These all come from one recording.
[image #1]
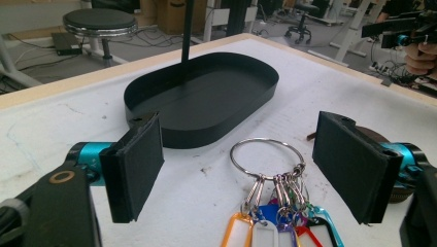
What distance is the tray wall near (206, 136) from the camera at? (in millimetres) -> 272 millimetres
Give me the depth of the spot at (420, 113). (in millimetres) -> 439 millimetres
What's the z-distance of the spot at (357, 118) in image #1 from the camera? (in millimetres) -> 388 millimetres
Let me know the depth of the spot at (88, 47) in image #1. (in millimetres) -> 1813 millimetres
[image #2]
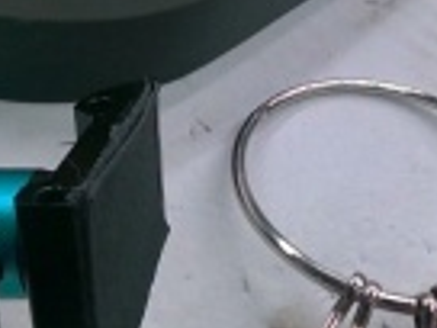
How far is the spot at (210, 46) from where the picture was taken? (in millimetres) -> 200 millimetres
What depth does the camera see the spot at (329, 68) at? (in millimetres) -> 217 millimetres
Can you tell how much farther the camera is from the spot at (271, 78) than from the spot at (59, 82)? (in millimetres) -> 27 millimetres
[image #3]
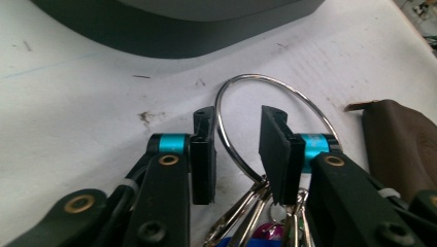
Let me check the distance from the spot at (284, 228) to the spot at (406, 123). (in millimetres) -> 150 millimetres
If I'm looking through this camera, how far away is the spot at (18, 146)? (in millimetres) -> 83 millimetres
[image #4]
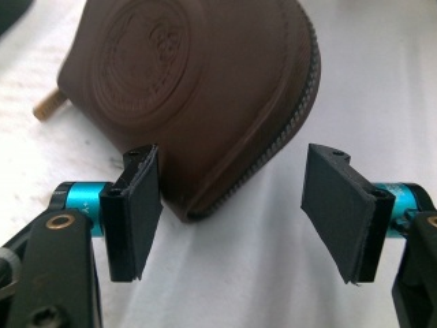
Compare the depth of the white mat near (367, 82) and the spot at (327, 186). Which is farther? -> the white mat near (367, 82)
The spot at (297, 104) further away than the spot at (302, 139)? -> no
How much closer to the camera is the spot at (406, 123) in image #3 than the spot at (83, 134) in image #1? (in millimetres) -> 98 millimetres
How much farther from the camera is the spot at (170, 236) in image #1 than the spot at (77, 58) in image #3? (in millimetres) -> 84 millimetres
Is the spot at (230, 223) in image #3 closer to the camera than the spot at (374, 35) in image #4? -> yes
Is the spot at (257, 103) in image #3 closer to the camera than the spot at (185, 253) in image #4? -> no
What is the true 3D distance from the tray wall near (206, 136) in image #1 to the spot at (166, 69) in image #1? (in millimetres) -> 161 millimetres
